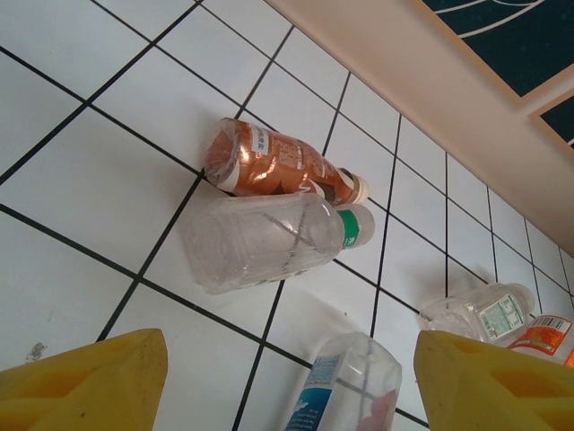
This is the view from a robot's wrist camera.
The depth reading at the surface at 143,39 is 12.7 in.
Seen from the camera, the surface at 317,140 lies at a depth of 15.5 in.
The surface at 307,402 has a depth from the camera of 8.6 in.
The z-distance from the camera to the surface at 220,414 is 8.8 in.
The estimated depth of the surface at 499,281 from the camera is 18.7 in.
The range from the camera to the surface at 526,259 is 21.5 in.
